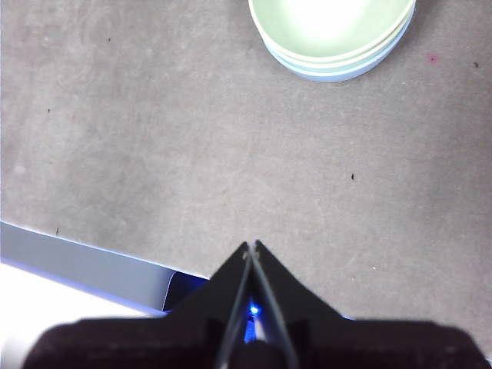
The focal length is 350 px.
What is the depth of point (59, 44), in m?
0.465
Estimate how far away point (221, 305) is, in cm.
8.5
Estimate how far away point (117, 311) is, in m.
0.382
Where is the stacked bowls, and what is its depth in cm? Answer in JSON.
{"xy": [332, 34], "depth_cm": 35.7}
